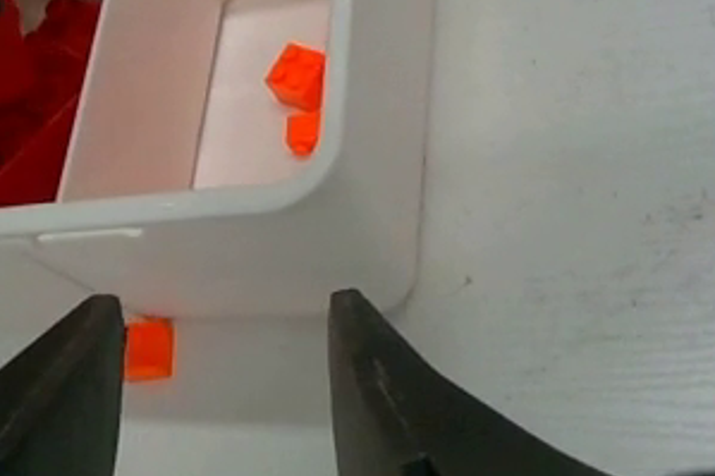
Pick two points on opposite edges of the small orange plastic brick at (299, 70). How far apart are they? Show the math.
Real size: about 1.9 cm
Edge pixels: (289, 106), (306, 49)
Size in pixels = sqrt((306 - 289)^2 + (106 - 49)^2) = 59 px
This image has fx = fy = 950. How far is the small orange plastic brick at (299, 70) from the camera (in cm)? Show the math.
Distance from the camera = focal length * real size / size in pixels = 950 * 1.9 / 59 = 30.6 cm
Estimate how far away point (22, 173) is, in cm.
27.3
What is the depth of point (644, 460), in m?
0.222
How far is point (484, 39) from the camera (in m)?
0.293
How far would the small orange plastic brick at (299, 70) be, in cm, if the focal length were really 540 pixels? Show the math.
Distance from the camera = focal length * real size / size in pixels = 540 * 1.9 / 59 = 17.4 cm
